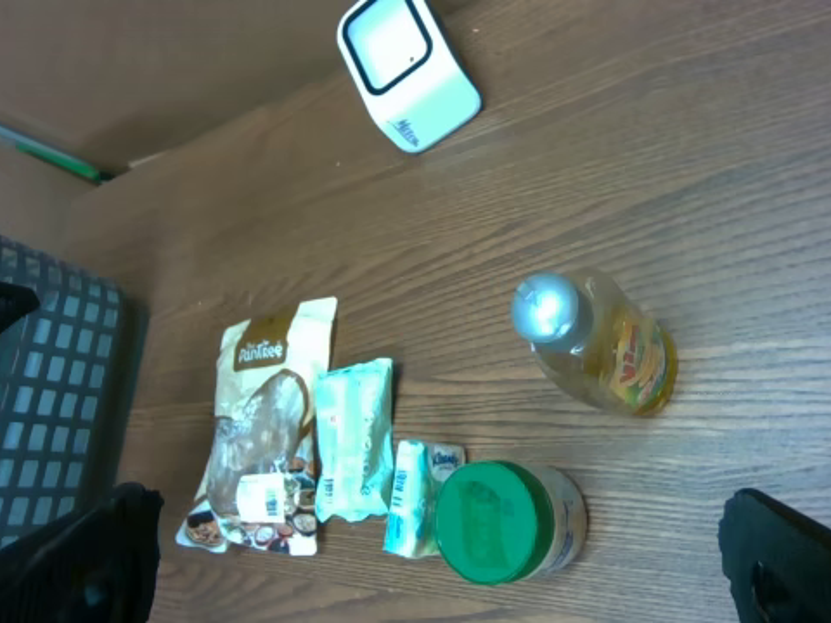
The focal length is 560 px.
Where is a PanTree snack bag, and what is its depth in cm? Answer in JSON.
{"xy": [253, 511], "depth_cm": 47.6}
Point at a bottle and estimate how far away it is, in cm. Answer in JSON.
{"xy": [603, 346], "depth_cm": 25.7}
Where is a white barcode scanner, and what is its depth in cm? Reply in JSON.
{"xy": [418, 92], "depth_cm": 47.7}
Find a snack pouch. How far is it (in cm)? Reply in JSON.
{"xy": [352, 388], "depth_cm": 45.9}
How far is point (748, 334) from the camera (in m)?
0.340
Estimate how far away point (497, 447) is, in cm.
40.8
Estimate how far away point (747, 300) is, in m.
0.346
